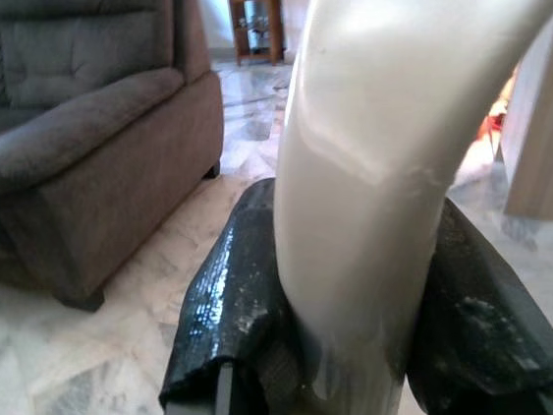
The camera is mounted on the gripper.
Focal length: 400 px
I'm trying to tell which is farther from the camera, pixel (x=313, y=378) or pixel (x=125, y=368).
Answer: Pixel (x=125, y=368).
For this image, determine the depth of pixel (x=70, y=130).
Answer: 98.7 centimeters.
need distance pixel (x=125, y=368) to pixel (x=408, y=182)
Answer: 116.4 centimeters.
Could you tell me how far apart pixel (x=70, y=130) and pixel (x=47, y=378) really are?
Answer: 65.8 centimeters.
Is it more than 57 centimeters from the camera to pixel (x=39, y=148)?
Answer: Yes.
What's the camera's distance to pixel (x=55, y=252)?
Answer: 104.7 centimeters.
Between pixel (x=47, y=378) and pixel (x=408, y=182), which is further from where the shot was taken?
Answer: Pixel (x=47, y=378).
